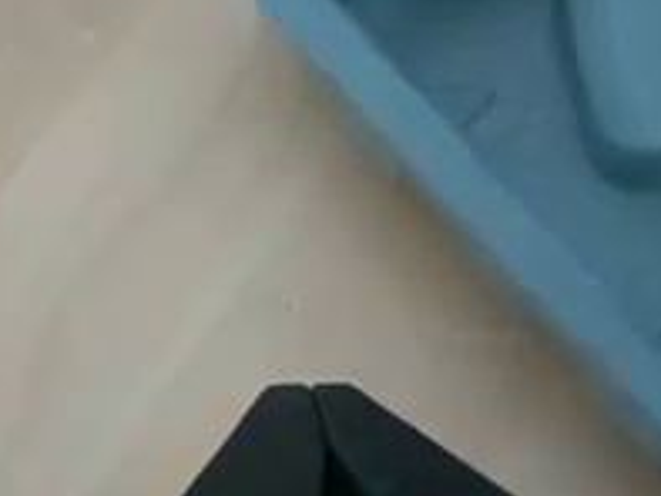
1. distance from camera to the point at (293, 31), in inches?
~6.3 in
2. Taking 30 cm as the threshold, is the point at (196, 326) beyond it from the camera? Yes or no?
No
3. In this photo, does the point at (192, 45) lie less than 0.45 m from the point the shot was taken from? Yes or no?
Yes
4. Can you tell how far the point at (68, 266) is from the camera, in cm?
~17.4 cm
